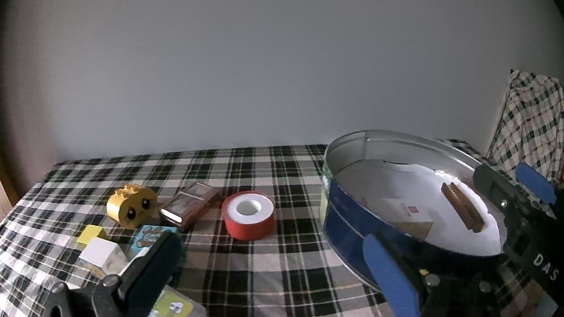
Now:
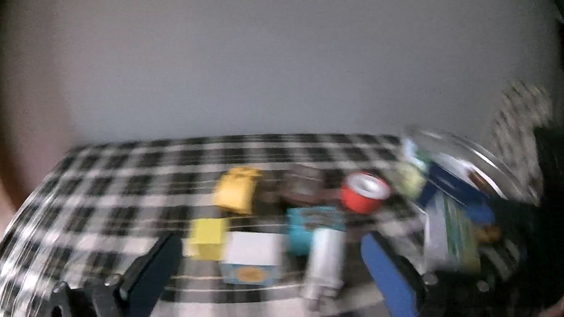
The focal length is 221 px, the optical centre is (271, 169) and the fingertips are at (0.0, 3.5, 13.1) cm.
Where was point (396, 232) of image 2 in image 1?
[266, 268]
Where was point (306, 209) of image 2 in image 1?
[155, 227]
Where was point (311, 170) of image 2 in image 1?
[201, 188]
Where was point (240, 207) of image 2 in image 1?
[116, 219]
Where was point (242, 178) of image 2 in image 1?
[120, 194]
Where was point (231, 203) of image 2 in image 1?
[112, 215]
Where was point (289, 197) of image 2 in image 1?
[164, 214]
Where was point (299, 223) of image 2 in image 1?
[138, 239]
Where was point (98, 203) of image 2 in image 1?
[55, 209]
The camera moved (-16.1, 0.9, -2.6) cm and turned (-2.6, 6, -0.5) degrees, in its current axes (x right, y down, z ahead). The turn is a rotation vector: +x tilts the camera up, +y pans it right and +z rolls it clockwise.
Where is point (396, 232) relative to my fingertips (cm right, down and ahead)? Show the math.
Match in image 1: (266, 268)
Lens distortion: too large to triangulate
Depth ≈ 20.4 cm
Right of the camera ≈ 13.5 cm
Down from the camera ≈ 6.8 cm
From the fingertips = (right, down, depth) - fingertips = (13.5, 6.8, 20.4) - (0.0, 3.5, 13.1) = (13.5, 3.3, 7.3) cm
If I closed now, would that point be between the fingertips? no
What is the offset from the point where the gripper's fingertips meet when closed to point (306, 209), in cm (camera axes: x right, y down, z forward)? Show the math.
Match in image 1: (155, 227)
Lens distortion: too large to triangulate
Depth ≈ 19.2 cm
Right of the camera = (x - centre x) × depth / focal length = (306 - 271) × 19.2 / 221 = 3.0 cm
Down from the camera = (y - centre y) × depth / focal length = (209 - 169) × 19.2 / 221 = 3.5 cm
From the fingertips = (right, down, depth) - fingertips = (3.0, 3.5, 19.2) - (0.0, 3.5, 13.1) = (3.0, 0.0, 6.1) cm
If I closed now, would that point be between the fingertips? no
